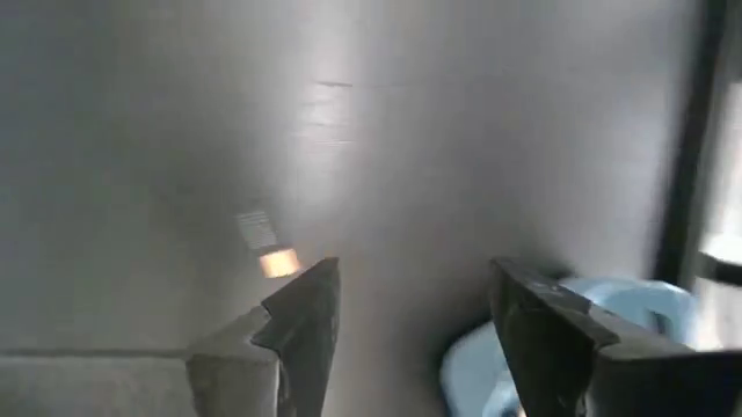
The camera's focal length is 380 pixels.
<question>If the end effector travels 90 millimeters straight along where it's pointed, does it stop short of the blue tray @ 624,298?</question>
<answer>yes</answer>
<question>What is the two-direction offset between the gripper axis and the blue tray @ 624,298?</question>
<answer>right: 0.164 meters, down: 0.094 meters</answer>
